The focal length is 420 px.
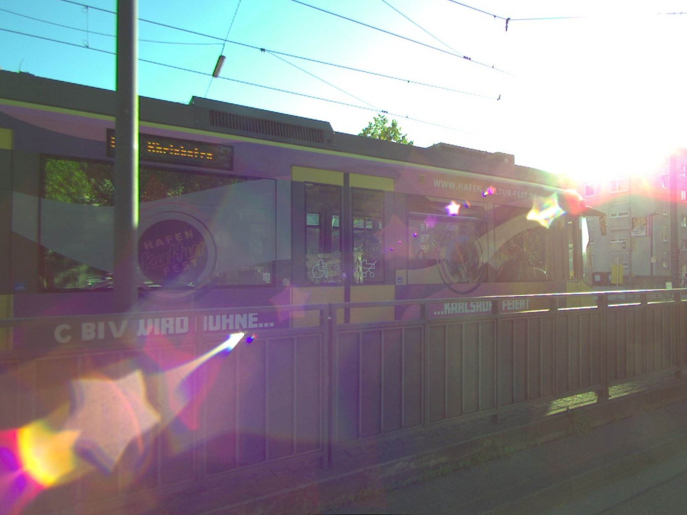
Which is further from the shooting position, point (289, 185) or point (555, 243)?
point (555, 243)

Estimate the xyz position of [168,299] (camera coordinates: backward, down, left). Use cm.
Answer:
(-456, 43, 184)

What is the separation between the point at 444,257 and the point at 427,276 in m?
0.44

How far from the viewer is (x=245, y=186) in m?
4.97

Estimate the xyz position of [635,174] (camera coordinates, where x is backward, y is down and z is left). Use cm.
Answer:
(-4417, -866, -3159)

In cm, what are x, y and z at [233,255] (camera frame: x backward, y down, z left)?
(-491, -2, 125)

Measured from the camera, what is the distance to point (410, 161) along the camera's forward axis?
6.34 m

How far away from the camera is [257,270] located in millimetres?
4995

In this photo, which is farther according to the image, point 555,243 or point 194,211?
point 555,243

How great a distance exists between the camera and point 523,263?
8065 millimetres

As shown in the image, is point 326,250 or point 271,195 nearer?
point 271,195

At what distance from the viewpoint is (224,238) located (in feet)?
15.9

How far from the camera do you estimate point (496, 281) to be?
6.89 metres

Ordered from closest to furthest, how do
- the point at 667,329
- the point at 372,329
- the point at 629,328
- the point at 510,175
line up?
the point at 629,328 → the point at 667,329 → the point at 372,329 → the point at 510,175

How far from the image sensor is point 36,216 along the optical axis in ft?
13.4

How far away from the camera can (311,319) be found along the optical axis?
5.33m

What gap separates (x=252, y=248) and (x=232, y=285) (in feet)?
1.53

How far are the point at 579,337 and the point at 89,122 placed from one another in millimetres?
4996

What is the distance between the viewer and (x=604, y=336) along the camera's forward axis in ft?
12.7

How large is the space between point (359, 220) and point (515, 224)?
2.84m

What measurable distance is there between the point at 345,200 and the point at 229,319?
396cm

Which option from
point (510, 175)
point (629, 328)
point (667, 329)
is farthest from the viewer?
point (510, 175)

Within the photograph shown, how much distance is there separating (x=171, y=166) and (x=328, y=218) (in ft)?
6.27
